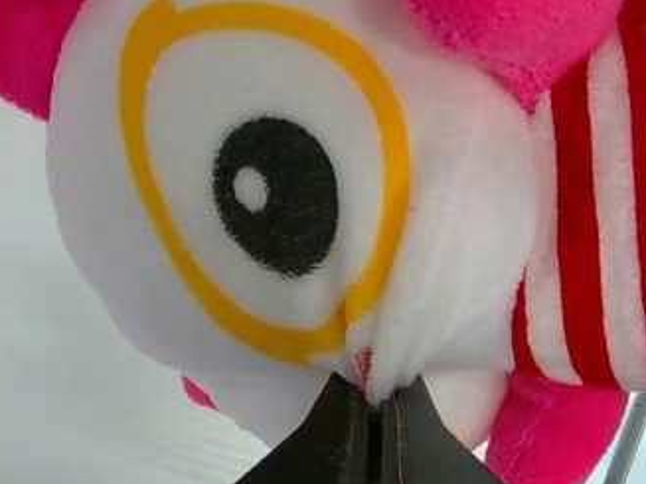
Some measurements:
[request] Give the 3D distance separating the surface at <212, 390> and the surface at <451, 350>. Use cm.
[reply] About 4.6 cm apart.
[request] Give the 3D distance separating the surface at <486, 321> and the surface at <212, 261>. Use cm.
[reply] About 4.5 cm apart.
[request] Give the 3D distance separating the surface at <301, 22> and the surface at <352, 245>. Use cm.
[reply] About 3.3 cm apart.
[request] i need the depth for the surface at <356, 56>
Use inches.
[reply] Approximately 4.4 in.
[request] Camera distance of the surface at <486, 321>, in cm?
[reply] The surface at <486, 321> sits about 12.4 cm away.
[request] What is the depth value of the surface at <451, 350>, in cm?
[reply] 12.6 cm, roughly.
